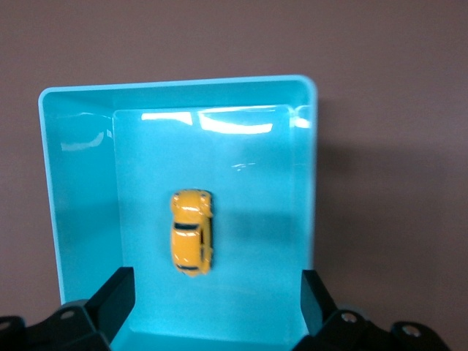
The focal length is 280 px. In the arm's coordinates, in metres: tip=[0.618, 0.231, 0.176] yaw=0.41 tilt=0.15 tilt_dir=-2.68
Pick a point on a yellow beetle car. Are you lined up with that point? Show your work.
Yellow beetle car: pixel (191, 205)
Where the gripper would land: (249, 216)
Gap right in the picture ≈ -0.066 m
Gap up in the picture ≈ 0.017 m
Picture right, in the arm's axes = (cos(yaw), sin(yaw)) = (cos(0.41), sin(0.41)) = (0.917, 0.399)
Picture up, in the arm's axes = (-sin(yaw), cos(yaw)) = (-0.399, 0.917)
Move = gap right × picture right + gap up × picture up = -0.066 × (0.917, 0.399) + 0.017 × (-0.399, 0.917) = (-0.067, -0.011) m
Goal = tip + move = (0.618, 0.231) + (-0.067, -0.011) = (0.551, 0.220) m
Distance to move = √((-0.067)² + (-0.011)²) = 0.068 m
Lined up (within 0.02 m)? 0.068 ≥ 0.02, so no
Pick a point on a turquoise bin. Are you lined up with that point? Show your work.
Turquoise bin: pixel (126, 145)
Where the gripper would land: (249, 216)
Gap right in the picture ≈ -0.152 m
Gap up in the picture ≈ 0.087 m
Picture right, in the arm's axes = (cos(yaw), sin(yaw)) = (cos(0.41), sin(0.41)) = (0.917, 0.399)
Picture up, in the arm's axes = (-sin(yaw), cos(yaw)) = (-0.399, 0.917)
Move = gap right × picture right + gap up × picture up = -0.152 × (0.917, 0.399) + 0.087 × (-0.399, 0.917) = (-0.174, 0.019) m
Goal = tip + move = (0.618, 0.231) + (-0.174, 0.019) = (0.444, 0.250) m
Distance to move = √((-0.174)² + 0.019²) = 0.175 m
Lined up (within 0.02 m)? 0.175 ≥ 0.02, so no
